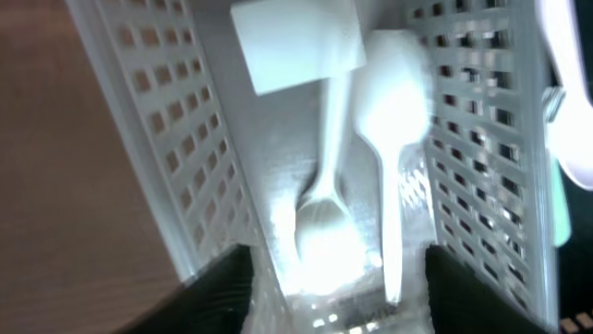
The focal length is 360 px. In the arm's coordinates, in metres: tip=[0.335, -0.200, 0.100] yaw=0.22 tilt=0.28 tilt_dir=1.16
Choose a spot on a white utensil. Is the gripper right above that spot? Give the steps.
White utensil: at (391, 82)
Going straight down, the gripper lands at: (301, 154)
Error right in the image ≈ 0.049 m
Error up in the image ≈ 0.041 m
Image right, in the arm's axes = (cos(yaw), sin(yaw)) = (cos(0.22), sin(0.22)) = (0.976, 0.218)
Image up, in the arm's axes = (-sin(yaw), cos(yaw)) = (-0.218, 0.976)
Move = error right × image right + error up × image up = 0.049 × (0.976, 0.218) + 0.041 × (-0.218, 0.976) = (0.039, 0.051) m
Goal = tip + move = (0.335, -0.200) + (0.039, 0.051) = (0.374, -0.149) m
Length of the move = √(0.039² + 0.051²) = 0.064 m
Lined up (within 0.02 m)? 0.064 ≥ 0.02, so no
